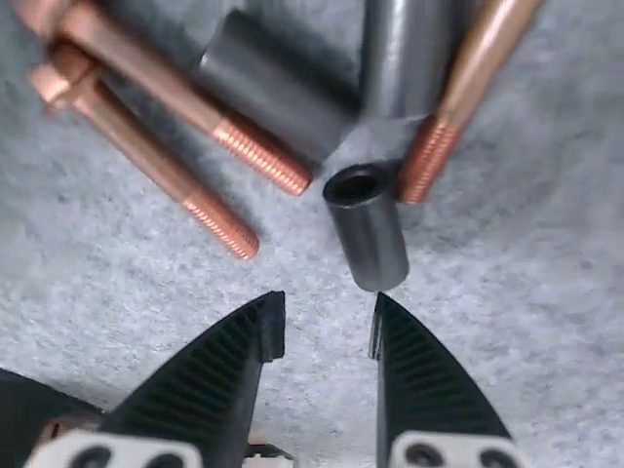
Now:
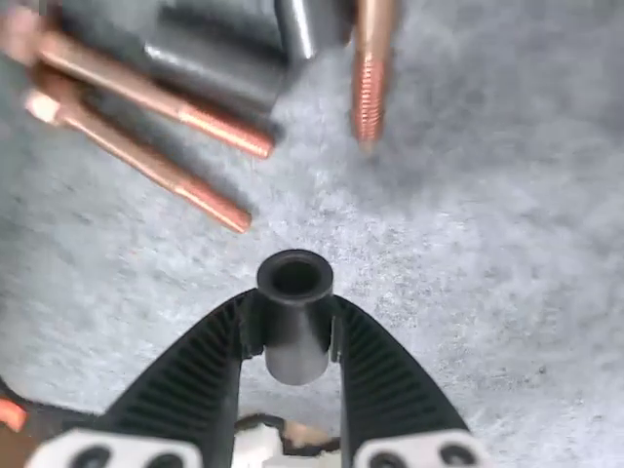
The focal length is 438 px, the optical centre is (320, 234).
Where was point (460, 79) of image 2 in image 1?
[535, 169]
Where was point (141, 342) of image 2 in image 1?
[96, 326]
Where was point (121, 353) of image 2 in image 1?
[69, 332]
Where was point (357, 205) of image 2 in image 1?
hidden
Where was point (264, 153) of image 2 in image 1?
[297, 189]
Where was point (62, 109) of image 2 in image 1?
[73, 91]
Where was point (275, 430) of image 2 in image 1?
hidden
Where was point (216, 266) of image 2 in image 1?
[203, 277]
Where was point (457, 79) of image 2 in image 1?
[532, 168]
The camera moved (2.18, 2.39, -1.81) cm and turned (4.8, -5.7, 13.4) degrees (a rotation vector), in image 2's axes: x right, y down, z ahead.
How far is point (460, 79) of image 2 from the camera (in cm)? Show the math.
Same point in image 1: (535, 169)
Lens distortion: small
Without the rotation = (535, 169) rotated by (-4.8, 5.7, -13.4) degrees = (570, 148)
Disparity in x = 570 − 460 = 110 px
Pixels from centre = 570 − 320 = 250 px
Depth = (focal length × move right − pixels from centre × move ahead) ÷ disparity = (438 × 2.18 − 250 × (-1.81)) ÷ 110 = (954.84 − (-452.5)) ÷ 110 = 1407.34 ÷ 110 = 12.8 cm
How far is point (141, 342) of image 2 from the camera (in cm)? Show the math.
Same point in image 1: (96, 326)
Lens distortion: small
Without the rotation = (96, 326) rotated by (-4.8, 5.7, -13.4) degrees = (174, 404)
Disparity in y = 404 − 342 = 62 px
Pixels from centre = 404 − 234 = 170 px
Depth = (focal length × move down − pixels from centre × move ahead) ÷ disparity = (438 × 2.39 − 170 × (-1.81)) ÷ 62 = (1046.82 − (-307.7)) ÷ 62 = 1354.52 ÷ 62 = 21.8 cm
